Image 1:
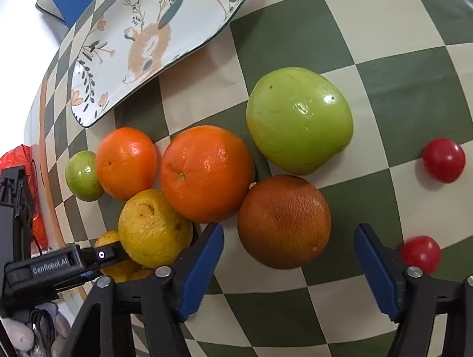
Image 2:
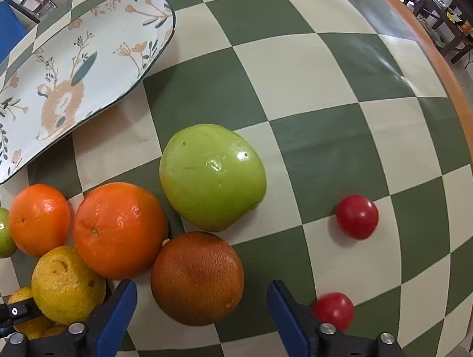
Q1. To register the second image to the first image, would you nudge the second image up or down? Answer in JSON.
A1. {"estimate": "up"}

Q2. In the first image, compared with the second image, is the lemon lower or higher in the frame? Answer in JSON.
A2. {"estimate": "higher"}

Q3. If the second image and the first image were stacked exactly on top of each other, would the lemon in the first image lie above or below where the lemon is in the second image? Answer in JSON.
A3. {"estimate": "above"}

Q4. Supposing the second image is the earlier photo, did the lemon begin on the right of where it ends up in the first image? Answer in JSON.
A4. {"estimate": "no"}

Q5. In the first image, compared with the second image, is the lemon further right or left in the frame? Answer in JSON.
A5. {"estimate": "right"}

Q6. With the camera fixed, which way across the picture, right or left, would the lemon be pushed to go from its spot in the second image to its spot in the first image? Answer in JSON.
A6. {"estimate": "right"}

